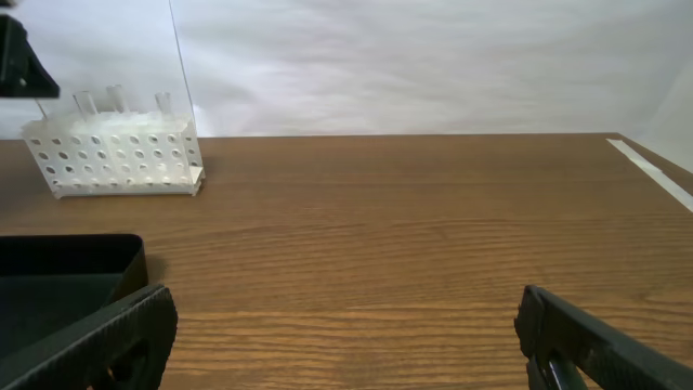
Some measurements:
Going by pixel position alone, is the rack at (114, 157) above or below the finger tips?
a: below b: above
b
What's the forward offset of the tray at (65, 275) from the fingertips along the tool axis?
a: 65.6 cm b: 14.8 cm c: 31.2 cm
b
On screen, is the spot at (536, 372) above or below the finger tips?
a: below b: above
a
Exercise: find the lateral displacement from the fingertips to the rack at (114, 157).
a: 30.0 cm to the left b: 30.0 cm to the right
a
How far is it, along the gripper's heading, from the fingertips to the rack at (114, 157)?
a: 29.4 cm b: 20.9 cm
a
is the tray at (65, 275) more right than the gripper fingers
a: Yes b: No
b
